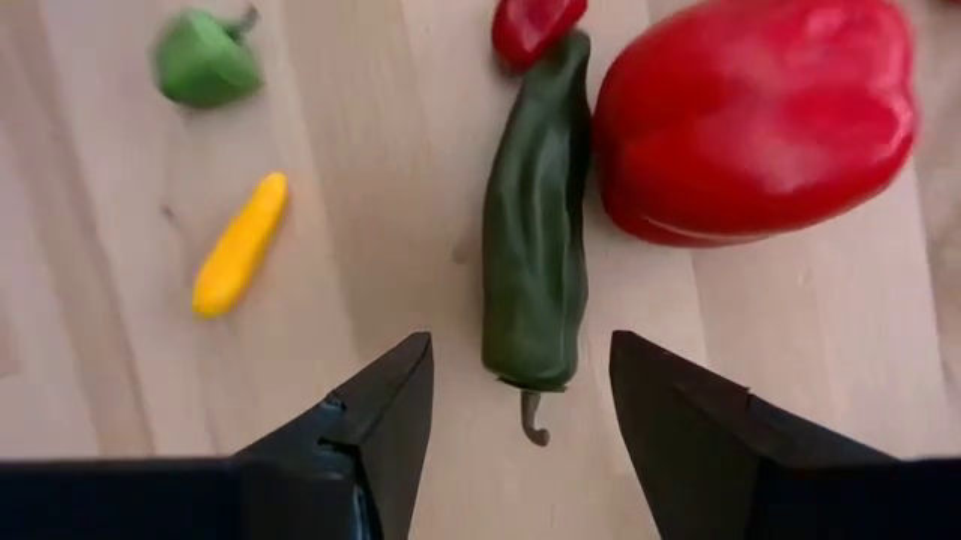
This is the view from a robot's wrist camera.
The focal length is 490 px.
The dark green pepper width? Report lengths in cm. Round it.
3
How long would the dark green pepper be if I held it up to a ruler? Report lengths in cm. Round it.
15
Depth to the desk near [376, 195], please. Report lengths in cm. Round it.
20
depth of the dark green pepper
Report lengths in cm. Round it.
17
